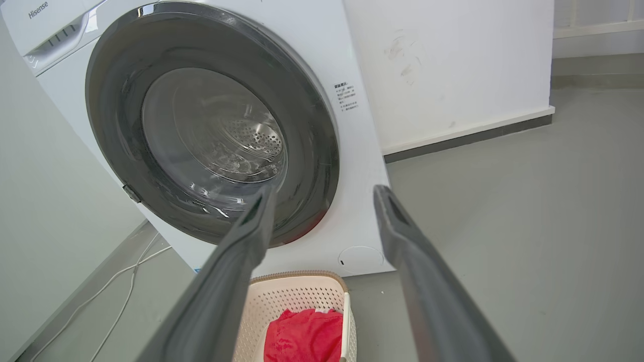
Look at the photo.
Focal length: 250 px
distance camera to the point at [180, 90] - 45.9 centimetres
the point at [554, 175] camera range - 74.8 centimetres
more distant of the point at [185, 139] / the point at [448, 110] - the point at [448, 110]
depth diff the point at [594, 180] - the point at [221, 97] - 21.0 centimetres
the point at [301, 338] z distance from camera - 52.0 centimetres
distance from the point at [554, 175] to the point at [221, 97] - 96.7 centimetres
